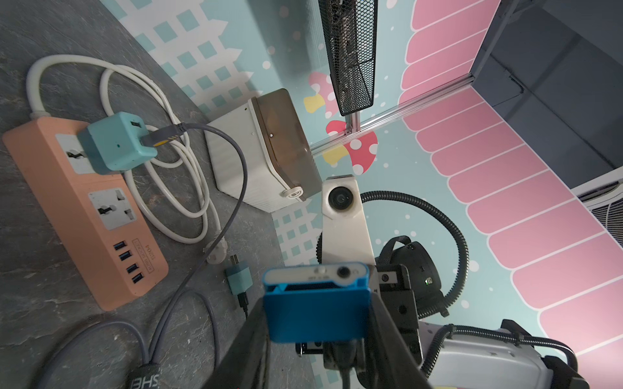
**Give me the depth of point x=117, y=129. Tell me briefly.**
About 18.8 cm.

**Give an estimate of the distance between point x=419, y=354 and point x=114, y=309. Tell me briefly.**
roughly 26.1 cm

**What depth does the camera see point x=419, y=354 at? Tell me briefly.**
16.8 cm from the camera.

**How far do you reckon point x=117, y=129 is from point x=212, y=168? Tell me briefly.**
Around 29.7 cm, point to point.

**Straight-line distance, point x=270, y=287 to point x=304, y=327? Tell me briefly.**
Somewhere around 1.9 cm.

**Distance from camera: which is greater, point x=114, y=309 or point x=267, y=292? Answer in a sentence.**
Point x=114, y=309 is deeper.

**Point x=212, y=168 further away than point x=270, y=287? Yes or no?**
yes

**Estimate depth: point x=304, y=327. Tell me briefly.**
About 8.3 cm.

